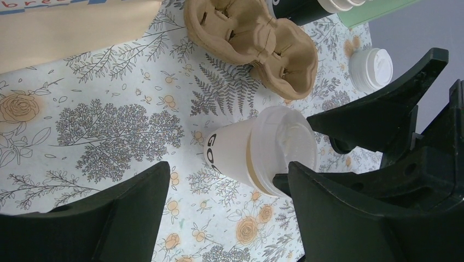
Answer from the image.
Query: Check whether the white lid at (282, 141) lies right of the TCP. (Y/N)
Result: Y
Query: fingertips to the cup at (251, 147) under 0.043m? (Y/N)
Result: N
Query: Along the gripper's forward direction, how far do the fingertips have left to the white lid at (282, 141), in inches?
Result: 2in
